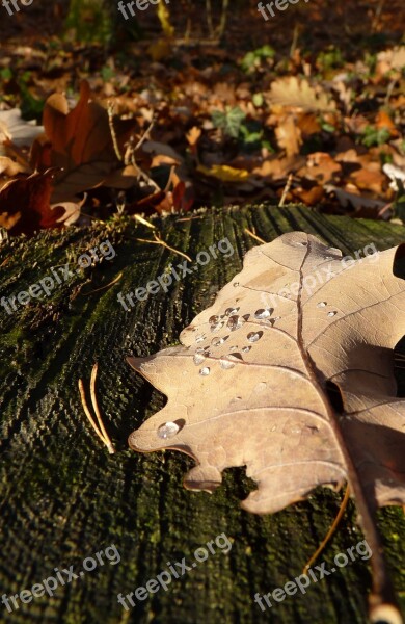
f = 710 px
When the yellow leaf at (224, 173) and the curled dry leaf at (80, 145) are compared by camera distance, the farther is the yellow leaf.
The estimated depth of the pine needle at (98, 411) from the camera is 12 inches.
The point at (241, 420) lies at roughly 11 inches from the camera.
Seen from the camera, the point at (46, 407) lies at a depth of 12 inches.
Between the point at (154, 265) and the point at (294, 346), the one that lies farther from the camera is the point at (154, 265).
The Euclidean distance from the curled dry leaf at (80, 145) to the yellow leaf at (224, 173) measures 7 inches.
